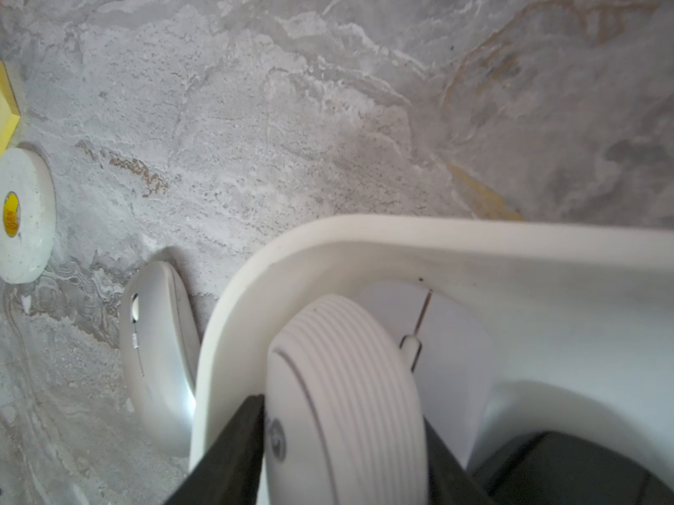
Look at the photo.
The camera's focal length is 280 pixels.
Prompt: is the spot at column 471, row 67 closer than 0.09 m to the camera
(yes/no)
Response: no

Prompt: Check whether the distance from the camera to the spot at column 247, row 82 exceeds 0.07 m. (yes/no)
Response: yes

Prompt: Estimate how far the spot at column 218, row 39 lies from the spot at column 247, row 82 in the physical scene. Use m. Reply in plain English.
Response: Going straight from the spot at column 247, row 82 to the spot at column 218, row 39 covers 0.04 m.

